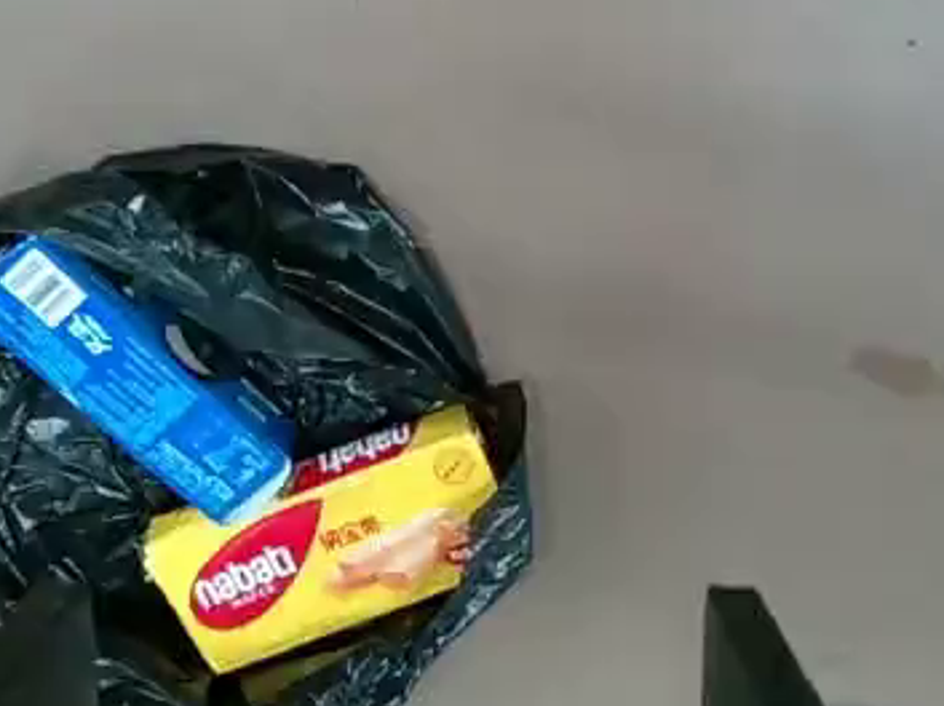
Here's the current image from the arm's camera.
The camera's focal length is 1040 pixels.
Say how far the tool tip is from the black bag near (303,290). (in centimetres)
Answer:
around 39.1 cm
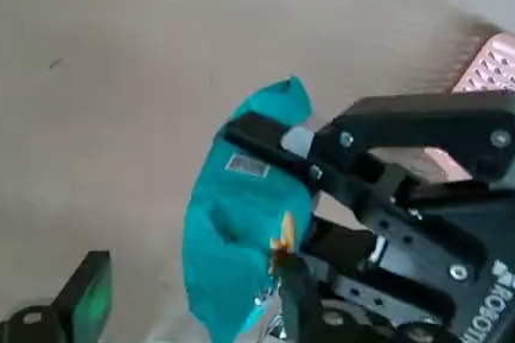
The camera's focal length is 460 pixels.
Say how far the tool tip is from the small teal packet. (in centimetres)
Answer:
around 3.5 cm
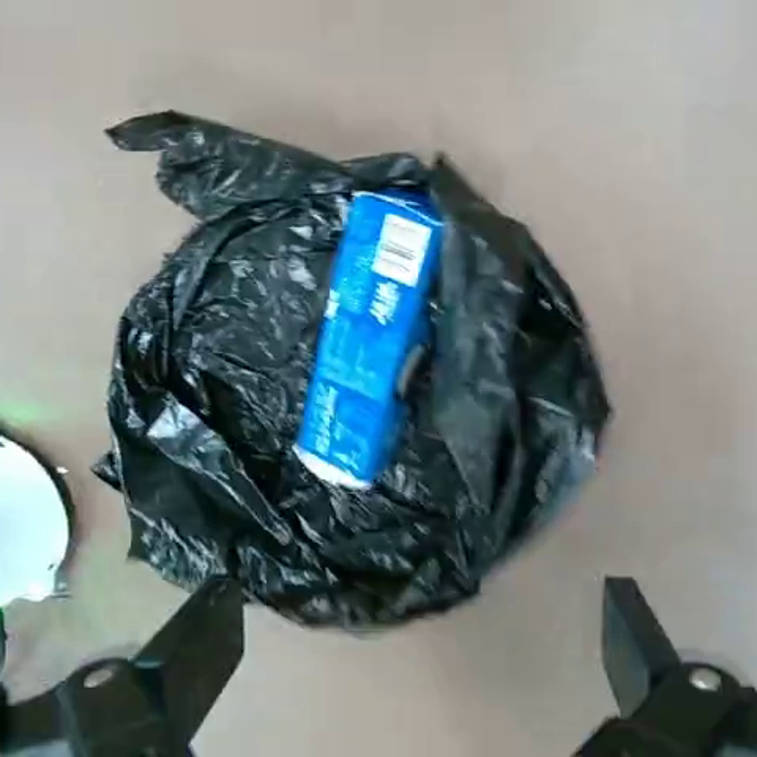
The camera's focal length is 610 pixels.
Say how far the tool tip is from the black bag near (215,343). (in centimetres)
Answer:
around 36.5 cm
